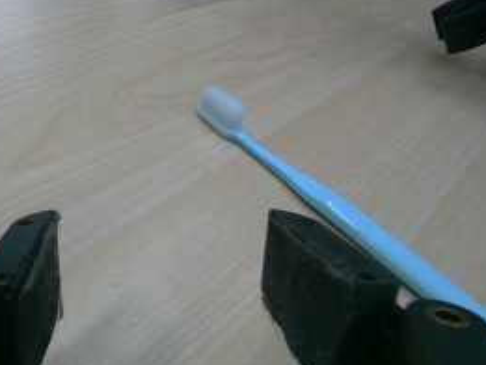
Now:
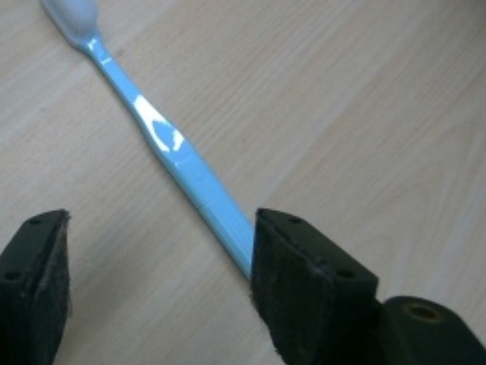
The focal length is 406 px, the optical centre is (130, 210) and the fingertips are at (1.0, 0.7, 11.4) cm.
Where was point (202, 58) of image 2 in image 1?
[322, 149]
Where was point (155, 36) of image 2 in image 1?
[284, 135]
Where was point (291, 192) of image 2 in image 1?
[433, 237]
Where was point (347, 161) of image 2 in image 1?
[475, 223]
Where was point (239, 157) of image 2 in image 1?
[376, 209]
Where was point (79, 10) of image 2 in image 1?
[235, 109]
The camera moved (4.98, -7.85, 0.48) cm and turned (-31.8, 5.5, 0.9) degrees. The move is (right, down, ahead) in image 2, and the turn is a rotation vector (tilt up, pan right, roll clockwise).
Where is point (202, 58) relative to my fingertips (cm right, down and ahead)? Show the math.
Match in image 1: (322, 149)
Lens distortion: small
Without the rotation = (322, 149) rotated by (31.8, -5.5, -0.9) degrees = (320, -128)
Parallax in y = -128 − 58 = -186 px
Pixels from centre = -128 − 210 = -338 px
Depth = (focal length × move down − pixels from centre × move ahead) / parallax = (406 × (-7.85) − (-338) × 0.48) / (-186) = (-3187.1 − (-162.24)) / (-186) = -3024.86 / (-186) = 16.3 cm
Right of the camera = (x − centre x) × depth / focal length = (202 − 130) × 16.3 / 406 = 2.9 cm
Down from the camera = (y − centre y) × depth / focal length = (58 − 210) × 16.3 / 406 = -6.1 cm
Offset = (right, down, depth) − fingertips = (2.9, -6.1, 16.3) − (1.0, 0.7, 11.4) = (1.9, -6.8, 4.9) cm
Between the fingers? no
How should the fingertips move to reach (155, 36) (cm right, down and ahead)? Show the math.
Match in image 1: (284, 135)
Lens distortion: small
Without the rotation = (284, 135) rotated by (31.8, -5.5, -0.9) degrees = (278, -153)
Parallax in y = -153 − 36 = -189 px
Pixels from centre = -153 − 210 = -363 px
Depth = (focal length × move down − pixels from centre × move ahead) / parallax = (406 × (-7.85) − (-363) × 0.48) / (-189) = (-3187.1 − (-174.24)) / (-189) = -3012.86 / (-189) = 15.9 cm
Right of the camera = (x − centre x) × depth / focal length = (155 − 130) × 15.9 / 406 = 1.0 cm
Down from the camera = (y − centre y) × depth / focal length = (36 − 210) × 15.9 / 406 = -6.8 cm
Offset = (right, down, depth) − fingertips = (1.0, -6.8, 15.9) − (1.0, 0.7, 11.4) = (0.0, -7.5, 4.5) cm
Between the fingers? no
